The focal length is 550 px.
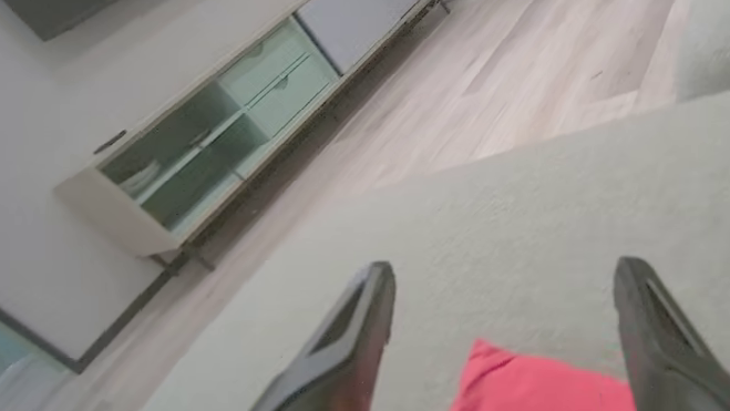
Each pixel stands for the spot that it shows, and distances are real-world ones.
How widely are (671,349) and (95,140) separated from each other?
243.2 cm

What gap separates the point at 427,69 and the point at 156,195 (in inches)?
45.68

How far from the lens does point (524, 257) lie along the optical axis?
304 millimetres

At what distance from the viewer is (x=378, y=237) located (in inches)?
18.67

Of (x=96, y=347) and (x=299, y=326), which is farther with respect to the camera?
(x=96, y=347)

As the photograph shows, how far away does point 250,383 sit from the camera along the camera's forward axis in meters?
0.42

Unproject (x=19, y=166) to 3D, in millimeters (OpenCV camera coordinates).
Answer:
(-1145, -126, 2143)

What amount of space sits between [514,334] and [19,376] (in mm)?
2703

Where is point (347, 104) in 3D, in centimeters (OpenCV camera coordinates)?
(-7.6, -49.8, 282.7)

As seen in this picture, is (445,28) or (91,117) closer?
(91,117)

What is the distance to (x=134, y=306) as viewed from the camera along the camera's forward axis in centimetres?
228.0

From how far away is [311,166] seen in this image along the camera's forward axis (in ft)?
7.65

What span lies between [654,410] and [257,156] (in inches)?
88.63

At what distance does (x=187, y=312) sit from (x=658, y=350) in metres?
1.97

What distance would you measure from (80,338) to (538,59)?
1869mm

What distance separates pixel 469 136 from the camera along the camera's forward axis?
5.071 feet

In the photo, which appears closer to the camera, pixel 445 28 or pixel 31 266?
pixel 31 266

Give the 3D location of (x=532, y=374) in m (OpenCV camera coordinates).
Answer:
(0.063, 0.065, 0.198)

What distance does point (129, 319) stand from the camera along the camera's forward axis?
2263 millimetres

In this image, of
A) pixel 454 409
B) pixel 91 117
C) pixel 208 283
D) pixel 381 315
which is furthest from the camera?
pixel 91 117

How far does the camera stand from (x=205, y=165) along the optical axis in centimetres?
222.1

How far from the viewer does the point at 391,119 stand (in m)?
2.17

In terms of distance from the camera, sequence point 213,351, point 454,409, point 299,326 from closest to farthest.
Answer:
point 454,409 → point 299,326 → point 213,351
